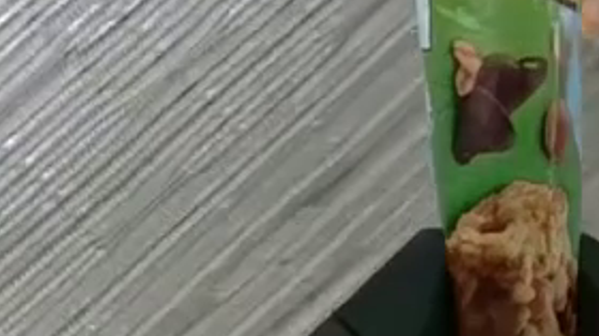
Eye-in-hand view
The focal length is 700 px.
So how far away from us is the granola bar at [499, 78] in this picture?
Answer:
Maybe 8.7 centimetres.
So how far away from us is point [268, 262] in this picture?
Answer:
Maybe 14.4 centimetres.
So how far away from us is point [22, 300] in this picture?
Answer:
Maybe 14.5 centimetres.
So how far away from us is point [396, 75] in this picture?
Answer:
Maybe 13.9 centimetres.
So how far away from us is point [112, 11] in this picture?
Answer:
Maybe 13.7 centimetres.
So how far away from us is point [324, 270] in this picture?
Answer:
Maybe 14.4 centimetres.
